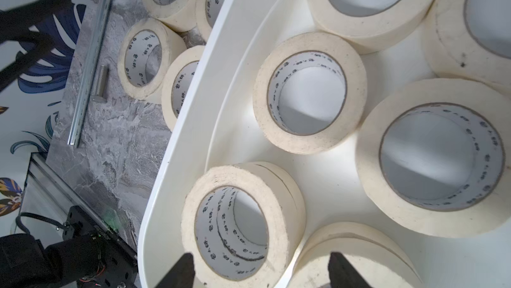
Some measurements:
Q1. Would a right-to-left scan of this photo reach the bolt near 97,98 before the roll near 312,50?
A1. no

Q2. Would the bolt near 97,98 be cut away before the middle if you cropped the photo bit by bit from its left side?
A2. yes

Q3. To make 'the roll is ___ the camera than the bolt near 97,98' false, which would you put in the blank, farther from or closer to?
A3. farther from

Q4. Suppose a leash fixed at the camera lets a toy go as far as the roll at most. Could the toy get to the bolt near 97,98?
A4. no

